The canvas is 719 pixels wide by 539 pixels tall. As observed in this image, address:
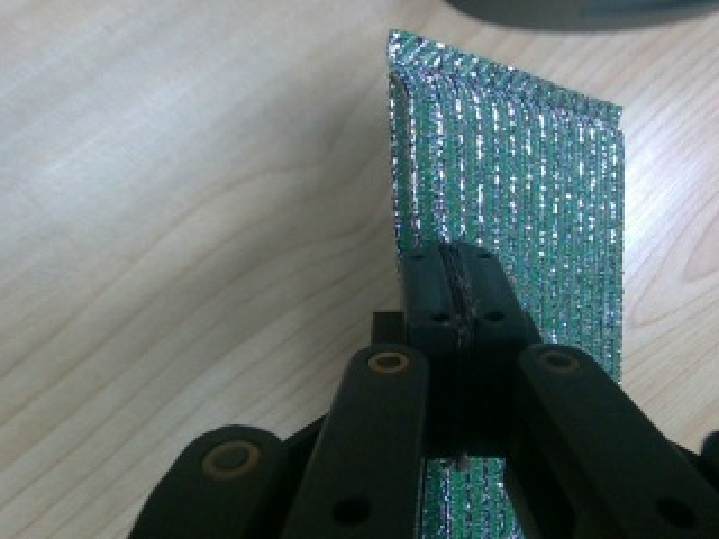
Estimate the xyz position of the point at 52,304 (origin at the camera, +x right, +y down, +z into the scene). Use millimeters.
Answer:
(-94, 11, 158)

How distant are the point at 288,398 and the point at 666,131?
166mm

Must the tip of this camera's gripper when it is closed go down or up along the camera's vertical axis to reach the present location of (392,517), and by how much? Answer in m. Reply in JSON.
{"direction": "down", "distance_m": 0.022}

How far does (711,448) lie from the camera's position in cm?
5.6

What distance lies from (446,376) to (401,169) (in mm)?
66

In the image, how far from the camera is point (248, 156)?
0.522 feet

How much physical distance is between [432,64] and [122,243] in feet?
0.35

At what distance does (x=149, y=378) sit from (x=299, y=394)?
0.05 metres

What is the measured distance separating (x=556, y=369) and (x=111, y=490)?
15.4 cm

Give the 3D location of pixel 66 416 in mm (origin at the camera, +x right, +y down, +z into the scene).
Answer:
(-92, 46, 160)

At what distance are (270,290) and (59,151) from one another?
0.248ft

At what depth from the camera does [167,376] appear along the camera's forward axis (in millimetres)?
162

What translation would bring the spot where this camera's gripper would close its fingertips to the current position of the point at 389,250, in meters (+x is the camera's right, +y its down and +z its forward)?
(-0.009, -0.009, 0.055)

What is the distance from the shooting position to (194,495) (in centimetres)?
5.5

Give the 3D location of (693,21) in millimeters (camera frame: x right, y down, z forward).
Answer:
(122, -91, 168)

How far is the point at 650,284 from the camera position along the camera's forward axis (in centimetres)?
17.3

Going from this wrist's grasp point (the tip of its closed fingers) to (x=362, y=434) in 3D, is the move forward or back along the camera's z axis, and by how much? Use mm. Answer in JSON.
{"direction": "back", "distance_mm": 51}

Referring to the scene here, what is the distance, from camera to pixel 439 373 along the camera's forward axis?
82mm

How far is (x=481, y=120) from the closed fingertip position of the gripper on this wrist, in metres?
0.05

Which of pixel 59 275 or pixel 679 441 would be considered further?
pixel 679 441

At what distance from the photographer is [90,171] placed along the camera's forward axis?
0.512 ft

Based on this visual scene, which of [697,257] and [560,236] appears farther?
[697,257]

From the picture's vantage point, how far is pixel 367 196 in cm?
16.3

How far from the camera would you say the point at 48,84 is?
0.503 ft
